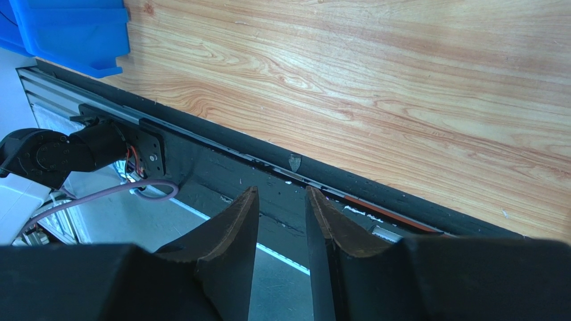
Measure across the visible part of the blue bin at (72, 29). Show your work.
Real span ≈ 11.0 cm
Edges: (22, 39), (127, 39)
Span in the image = 127 − 22 = 105 px
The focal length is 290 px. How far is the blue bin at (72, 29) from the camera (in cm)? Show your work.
Distance = focal length × real span ÷ span in the image = 290 × 11.0 ÷ 105 = 30.4 cm
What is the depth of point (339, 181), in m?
0.317
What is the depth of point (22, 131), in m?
0.356
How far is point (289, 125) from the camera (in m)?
0.299
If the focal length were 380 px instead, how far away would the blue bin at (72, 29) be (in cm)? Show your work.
Distance = focal length × real span ÷ span in the image = 380 × 11.0 ÷ 105 = 39.8 cm
